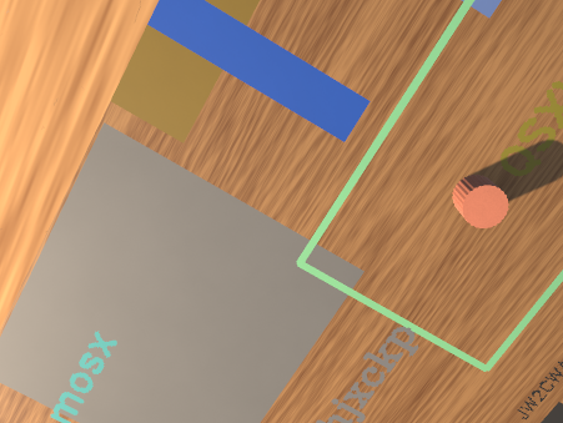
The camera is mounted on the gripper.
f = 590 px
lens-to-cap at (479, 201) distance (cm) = 27.0
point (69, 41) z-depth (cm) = 28.1
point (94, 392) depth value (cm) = 33.5
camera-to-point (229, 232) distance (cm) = 30.3
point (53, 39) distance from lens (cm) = 28.1
